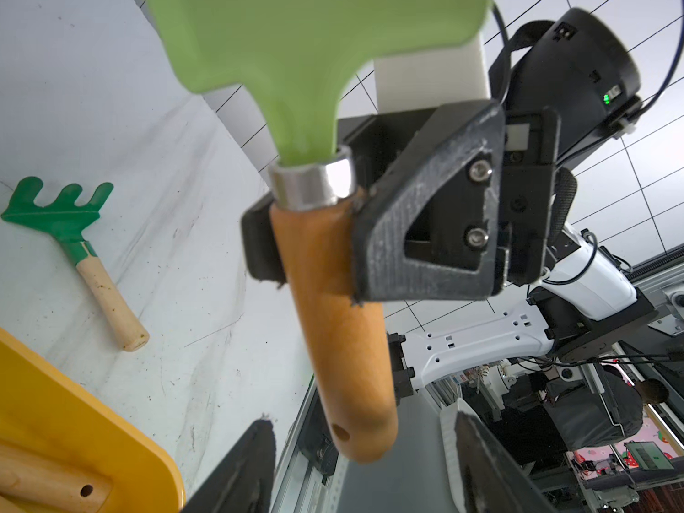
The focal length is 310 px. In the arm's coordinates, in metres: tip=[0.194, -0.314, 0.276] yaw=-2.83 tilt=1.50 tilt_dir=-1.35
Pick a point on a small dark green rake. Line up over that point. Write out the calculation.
Small dark green rake: pixel (66, 222)
Where the gripper would land: (347, 429)
Offset right in the picture ≈ -0.126 m
Offset up in the picture ≈ 0.197 m
Picture right, in the arm's axes = (cos(yaw), sin(yaw)) = (cos(-2.83), sin(-2.83)) = (-0.952, -0.307)
Picture up, in the arm's axes = (-sin(yaw), cos(yaw)) = (0.307, -0.952)
Move = offset right × picture right + offset up × picture up = -0.126 × (-0.952, -0.307) + 0.197 × (0.307, -0.952) = (0.180, -0.149) m
Goal = tip + move = (0.194, -0.314) + (0.180, -0.149) = (0.374, -0.463) m
Length of the move = √(0.180² + (-0.149)²) = 0.234 m
Lined up already (within 0.02 m)? 0.234 ≥ 0.02, so no
